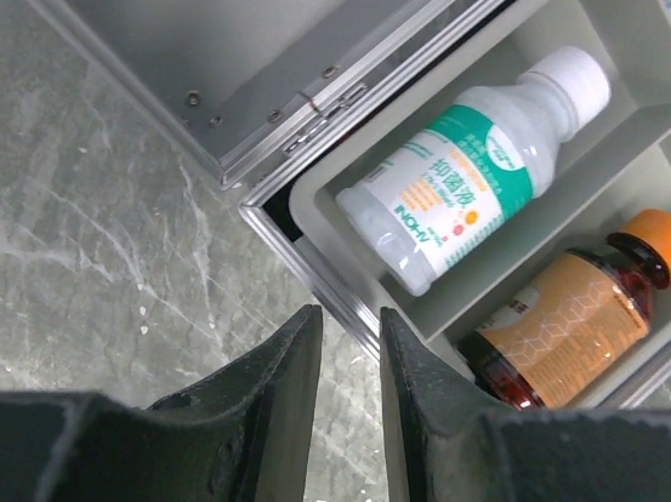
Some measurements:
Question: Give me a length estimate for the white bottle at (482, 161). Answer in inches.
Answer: ~4.0 in.

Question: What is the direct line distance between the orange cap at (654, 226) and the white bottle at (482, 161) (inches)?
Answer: ~3.5 in.

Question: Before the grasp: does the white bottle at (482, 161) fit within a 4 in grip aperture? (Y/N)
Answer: Y.

